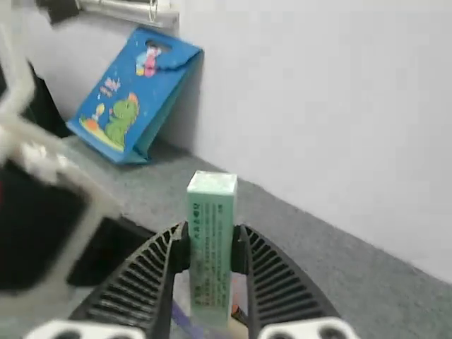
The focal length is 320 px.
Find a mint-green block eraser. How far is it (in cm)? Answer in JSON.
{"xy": [210, 205], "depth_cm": 11.4}
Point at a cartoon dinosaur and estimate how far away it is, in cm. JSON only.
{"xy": [132, 96], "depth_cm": 62.8}
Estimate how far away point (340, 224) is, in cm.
52.5
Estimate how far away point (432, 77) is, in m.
0.390
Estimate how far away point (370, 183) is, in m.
0.478
